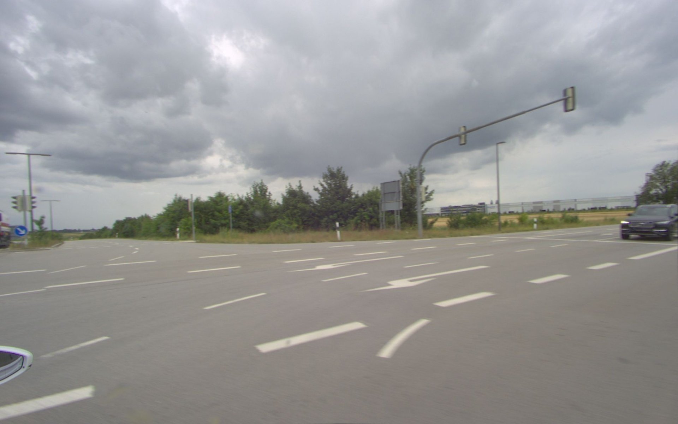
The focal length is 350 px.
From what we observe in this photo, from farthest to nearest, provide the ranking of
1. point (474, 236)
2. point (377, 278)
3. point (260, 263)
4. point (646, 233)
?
point (474, 236) > point (646, 233) > point (260, 263) > point (377, 278)

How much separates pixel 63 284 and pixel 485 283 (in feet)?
30.7

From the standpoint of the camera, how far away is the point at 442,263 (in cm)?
1032

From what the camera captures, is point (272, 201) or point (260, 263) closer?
point (260, 263)

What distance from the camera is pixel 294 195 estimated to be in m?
35.6

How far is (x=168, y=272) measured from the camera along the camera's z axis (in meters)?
9.60

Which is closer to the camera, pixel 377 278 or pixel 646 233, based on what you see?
pixel 377 278

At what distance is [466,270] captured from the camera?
8969 millimetres

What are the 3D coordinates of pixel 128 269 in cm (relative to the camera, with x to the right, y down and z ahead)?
(-631, 146, 1034)

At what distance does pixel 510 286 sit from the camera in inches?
275

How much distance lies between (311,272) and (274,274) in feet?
3.14

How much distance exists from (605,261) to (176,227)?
36709mm

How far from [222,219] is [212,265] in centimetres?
2396

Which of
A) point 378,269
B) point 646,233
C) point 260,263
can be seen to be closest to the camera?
point 378,269

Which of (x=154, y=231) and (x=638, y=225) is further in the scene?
(x=154, y=231)

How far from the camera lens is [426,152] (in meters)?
21.9

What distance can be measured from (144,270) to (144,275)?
108cm

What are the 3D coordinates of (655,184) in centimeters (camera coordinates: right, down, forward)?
(6980, -711, 7645)

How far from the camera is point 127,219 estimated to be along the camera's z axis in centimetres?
6897

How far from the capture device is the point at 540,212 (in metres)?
43.1

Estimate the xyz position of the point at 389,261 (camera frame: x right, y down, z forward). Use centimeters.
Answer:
(157, 131, 1088)

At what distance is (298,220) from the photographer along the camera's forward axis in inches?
1324

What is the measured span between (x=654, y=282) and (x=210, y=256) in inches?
517
